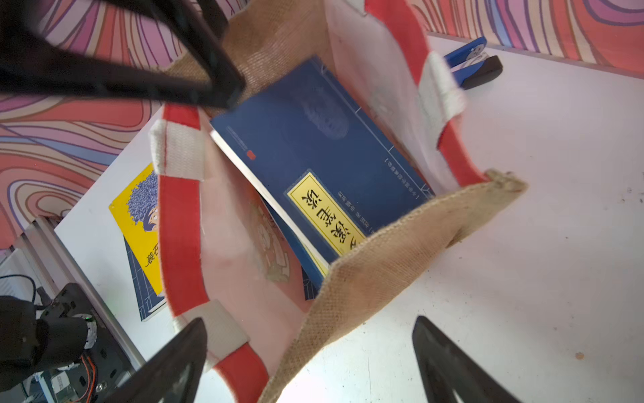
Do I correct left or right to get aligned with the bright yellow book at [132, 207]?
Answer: Left
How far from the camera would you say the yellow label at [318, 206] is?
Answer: 198 mm
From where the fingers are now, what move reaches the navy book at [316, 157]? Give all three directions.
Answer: 3 mm to the right / 29 mm up / 140 mm forward
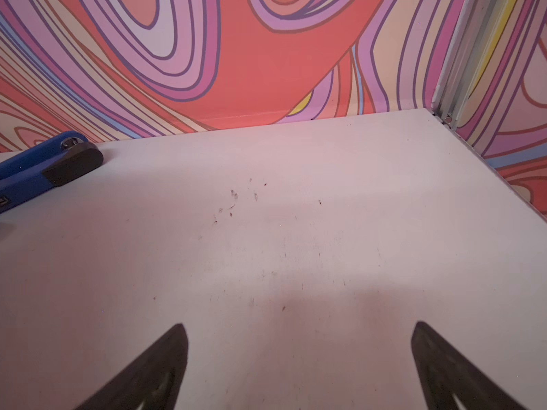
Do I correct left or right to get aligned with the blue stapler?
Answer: Left
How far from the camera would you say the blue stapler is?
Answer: 304 mm
